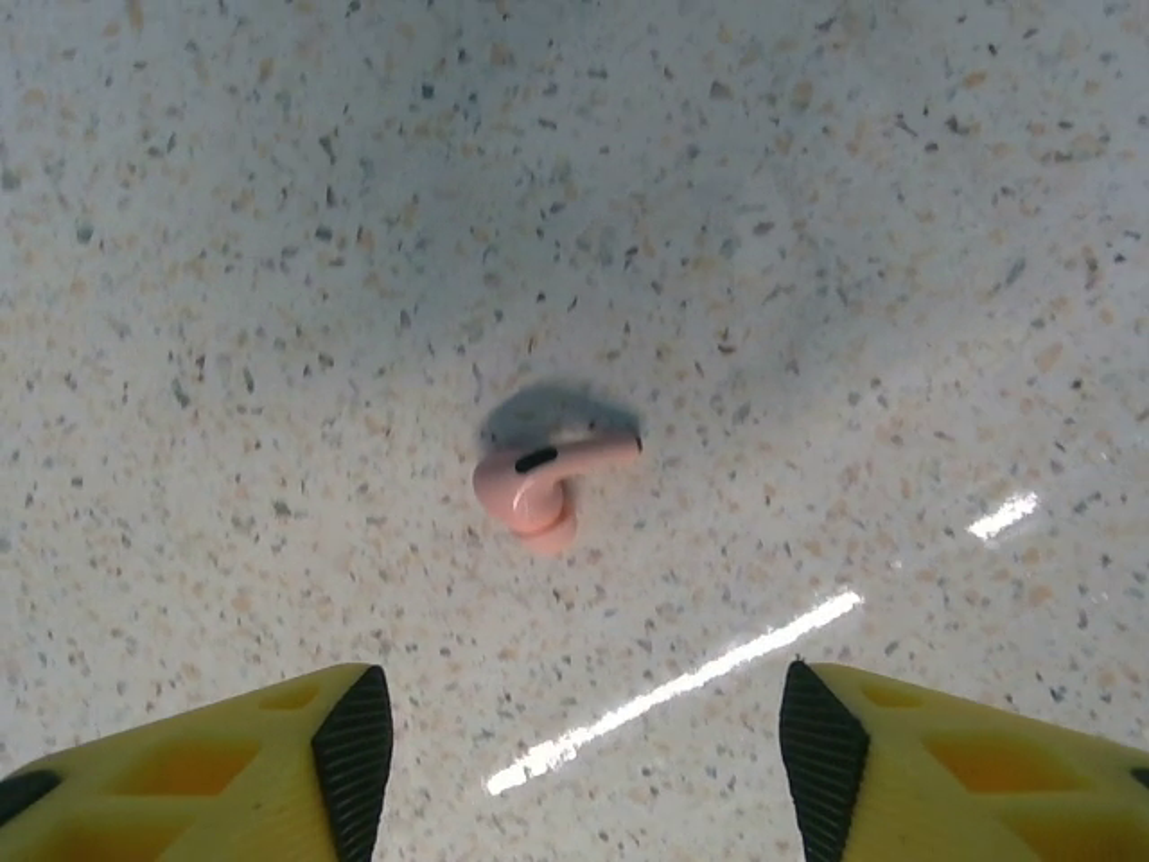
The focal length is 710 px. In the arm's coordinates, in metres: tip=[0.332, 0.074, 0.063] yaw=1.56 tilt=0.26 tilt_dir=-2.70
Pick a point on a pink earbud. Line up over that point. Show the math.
Pink earbud: pixel (521, 492)
Going straight down, the gripper lands at: (615, 548)
Gap right in the picture ~ -0.017 m
Gap up in the picture ~ 0.014 m
Picture right, in the arm's axes = (cos(yaw), sin(yaw)) = (cos(1.56), sin(1.56)) = (0.011, 1.000)
Picture up, in the arm's axes = (-sin(yaw), cos(yaw)) = (-1.000, 0.011)
Move = gap right * picture right + gap up * picture up = -0.017 * (0.011, 1.000) + 0.014 * (-1.000, 0.011) = (-0.014, -0.017) m
Target = tip + move = (0.332, 0.074) + (-0.014, -0.017) = (0.318, 0.057) m
Distance to move = sqrt((-0.014)**2 + (-0.017)**2) = 0.022 m
Lined up to begin with (within 0.02 m)? 0.022 >= 0.02, so no
